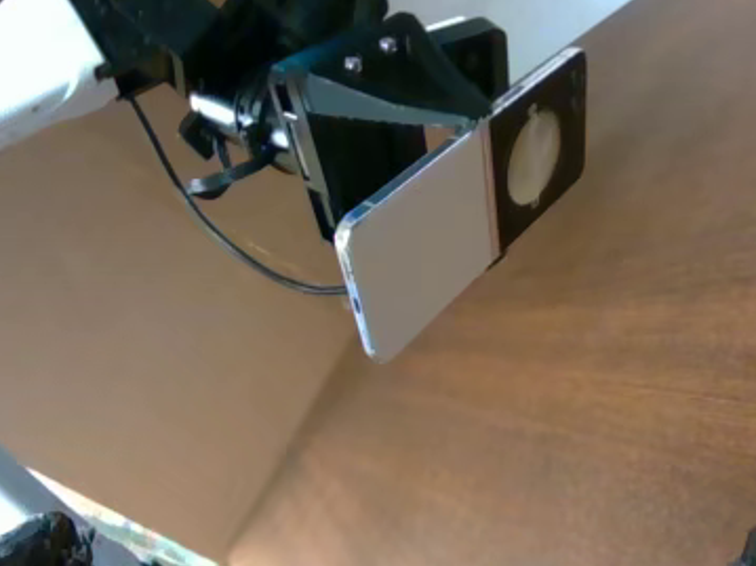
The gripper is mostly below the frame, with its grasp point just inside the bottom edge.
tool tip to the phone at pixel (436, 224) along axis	190 millimetres
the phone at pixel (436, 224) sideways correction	right: 7 millimetres
